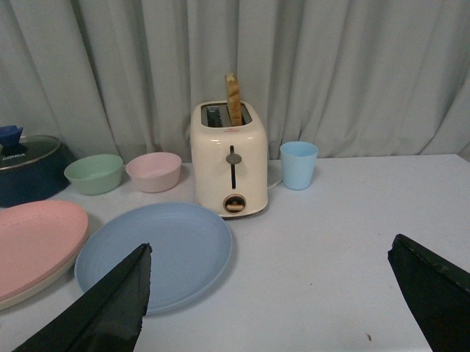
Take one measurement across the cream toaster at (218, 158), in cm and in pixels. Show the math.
Physical size ≈ 12.5 cm
Opposite edges: (192, 159), (267, 158)
Size in pixels = √((267 - 192)² + (159 - 158)²) = 75 px
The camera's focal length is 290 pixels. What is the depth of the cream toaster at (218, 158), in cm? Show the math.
Distance from the camera = focal length · physical size / size in pixels = 290 · 12.5 / 75 = 48.3 cm
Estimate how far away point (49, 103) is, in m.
0.625
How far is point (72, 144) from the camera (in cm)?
68.1
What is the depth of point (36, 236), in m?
0.497
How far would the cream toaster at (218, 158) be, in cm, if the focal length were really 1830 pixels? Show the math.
Distance from the camera = focal length · physical size / size in pixels = 1830 · 12.5 / 75 = 305.0 cm
